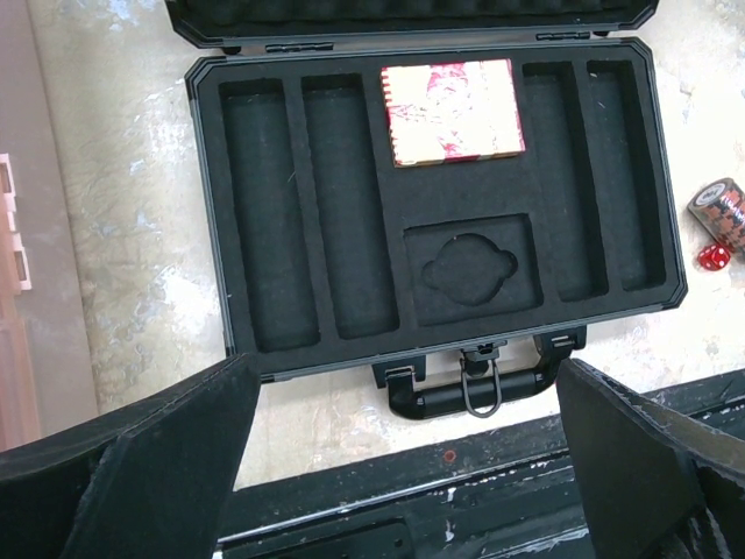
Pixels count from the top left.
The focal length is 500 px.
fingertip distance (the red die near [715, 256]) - 38 cm
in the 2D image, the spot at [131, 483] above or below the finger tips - below
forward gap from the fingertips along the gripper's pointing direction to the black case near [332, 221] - 18 cm
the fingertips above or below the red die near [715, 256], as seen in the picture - below
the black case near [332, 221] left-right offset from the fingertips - 6 cm to the left
